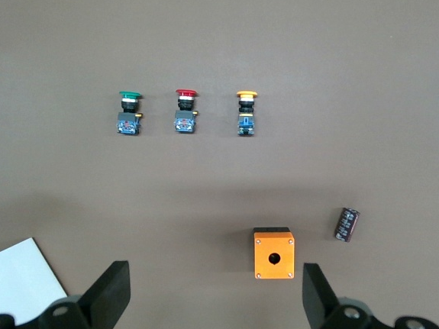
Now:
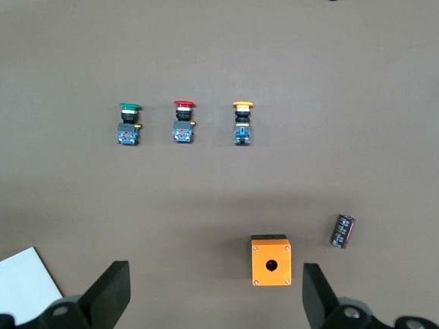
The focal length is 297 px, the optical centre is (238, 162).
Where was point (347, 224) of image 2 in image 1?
[351, 217]
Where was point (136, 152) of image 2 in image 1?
[136, 142]
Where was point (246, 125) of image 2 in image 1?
[250, 115]
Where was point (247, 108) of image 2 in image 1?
[251, 98]
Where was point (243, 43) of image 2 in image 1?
[247, 30]
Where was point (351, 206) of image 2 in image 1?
[356, 199]
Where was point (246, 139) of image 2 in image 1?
[249, 129]
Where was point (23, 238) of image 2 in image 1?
[21, 229]
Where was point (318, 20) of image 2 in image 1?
[326, 6]
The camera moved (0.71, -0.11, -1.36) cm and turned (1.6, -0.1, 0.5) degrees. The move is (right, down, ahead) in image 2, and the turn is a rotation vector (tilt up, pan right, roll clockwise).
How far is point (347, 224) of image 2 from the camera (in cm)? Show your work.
Same point in image 1: (351, 217)
Lens distortion: small
Corrected for the turn = (351, 217) rotated by (-1.6, 0.1, -0.5) degrees = (353, 225)
Shift in x = 353 − 347 = 6 px, too small to triangulate
Depth by eye ≈ 57.4 cm
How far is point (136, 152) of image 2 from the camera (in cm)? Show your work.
Same point in image 1: (136, 142)
Lens distortion: small
Corrected for the turn = (136, 142) rotated by (-1.6, 0.1, -0.5) degrees = (137, 151)
Shift in x = 137 − 136 = 1 px, too small to triangulate
Depth by eye ≈ 59.8 cm
